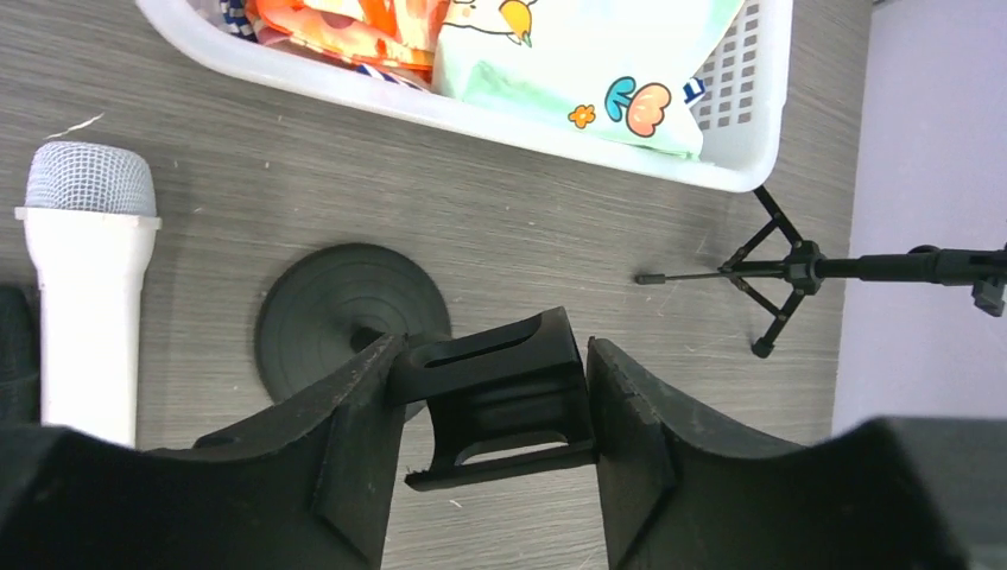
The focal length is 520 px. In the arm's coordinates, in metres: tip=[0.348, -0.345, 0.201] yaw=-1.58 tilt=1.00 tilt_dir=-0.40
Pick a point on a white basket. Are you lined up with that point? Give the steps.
White basket: pixel (739, 112)
Where the gripper would land if lowered vertically: (494, 349)
Offset right in the image ≈ 0.233 m
Offset up in the image ≈ 0.140 m
Image right, in the arm's axes = (cos(yaw), sin(yaw)) = (cos(-1.58), sin(-1.58)) = (-0.009, -1.000)
Image up, in the arm's axes = (-sin(yaw), cos(yaw)) = (1.000, -0.009)
Move = offset right · image right + offset up · image up = 0.233 · (-0.009, -1.000) + 0.140 · (1.000, -0.009) = (0.138, -0.234) m
New position = tip + move = (0.348, -0.345) + (0.138, -0.234) = (0.486, -0.579) m
Distance to move = √(0.138² + (-0.234)²) = 0.272 m
Lined up (within 0.02 m)? 0.272 ≥ 0.02, so no
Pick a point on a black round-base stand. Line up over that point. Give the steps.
Black round-base stand: pixel (354, 293)
Where the gripper would land if lowered vertically: (494, 349)
Offset right in the image ≈ 0.005 m, ignoring height (the point only appears left of the landing spot because of the viewpoint)
Offset up in the image ≈ 0.018 m
Image right, in the arm's axes = (cos(yaw), sin(yaw)) = (cos(-1.58), sin(-1.58)) = (-0.009, -1.000)
Image up, in the arm's axes = (-sin(yaw), cos(yaw)) = (1.000, -0.009)
Move = offset right · image right + offset up · image up = 0.005 · (-0.009, -1.000) + 0.018 · (1.000, -0.009) = (0.018, -0.005) m
New position = tip + move = (0.348, -0.345) + (0.018, -0.005) = (0.366, -0.350) m
Distance to move = √(0.018² + (-0.005)²) = 0.019 m
Lined up already (within 0.02 m)? 0.019 < 0.02, so yes
